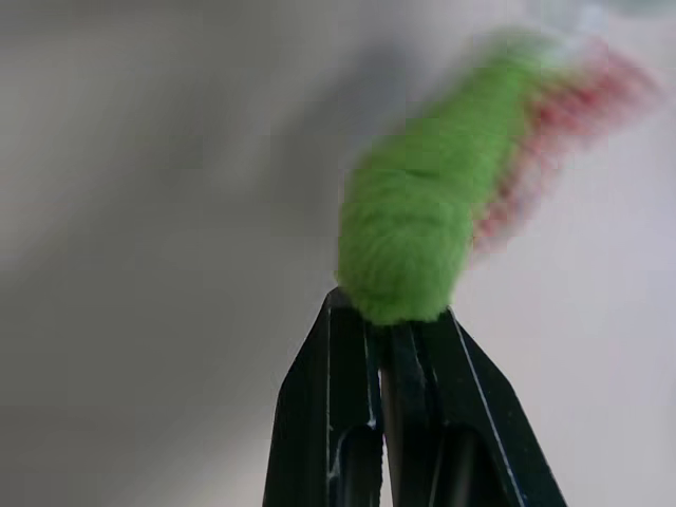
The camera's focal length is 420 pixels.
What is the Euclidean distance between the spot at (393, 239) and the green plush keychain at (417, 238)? ~0.4 cm
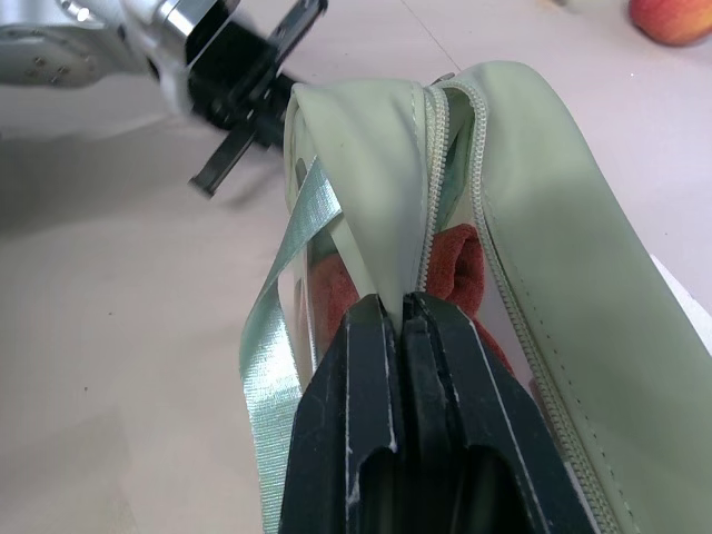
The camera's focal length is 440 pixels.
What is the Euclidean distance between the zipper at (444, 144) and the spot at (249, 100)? ~15.8 cm
